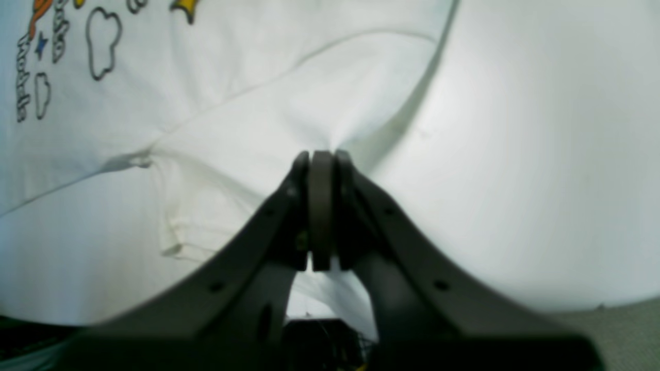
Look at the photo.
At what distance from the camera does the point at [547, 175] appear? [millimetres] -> Roughly 125 mm from the viewpoint.
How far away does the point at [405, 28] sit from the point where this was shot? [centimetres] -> About 14.3 cm from the camera.
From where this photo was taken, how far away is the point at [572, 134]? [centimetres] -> The camera is 12.2 cm from the point at [572, 134].
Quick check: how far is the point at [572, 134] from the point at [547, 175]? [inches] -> Approximately 0.8 in.
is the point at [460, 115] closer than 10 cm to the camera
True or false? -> false
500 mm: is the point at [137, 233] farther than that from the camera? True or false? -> false
